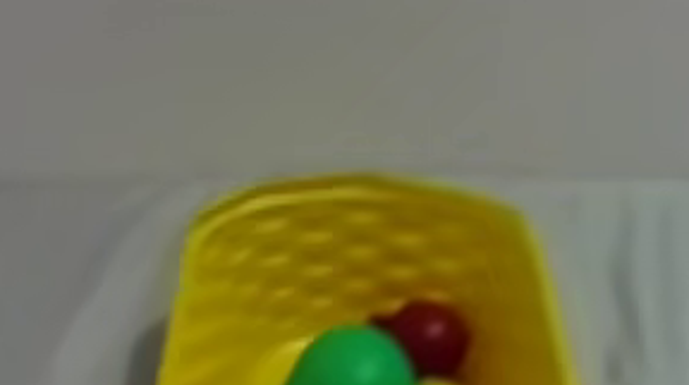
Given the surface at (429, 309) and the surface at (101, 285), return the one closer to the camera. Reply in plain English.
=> The surface at (429, 309), I think.
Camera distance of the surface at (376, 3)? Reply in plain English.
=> Its depth is about 683 mm.
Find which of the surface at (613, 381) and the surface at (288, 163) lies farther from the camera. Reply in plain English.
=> The surface at (288, 163) is deeper.
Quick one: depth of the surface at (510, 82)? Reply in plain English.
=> 705 mm from the camera.
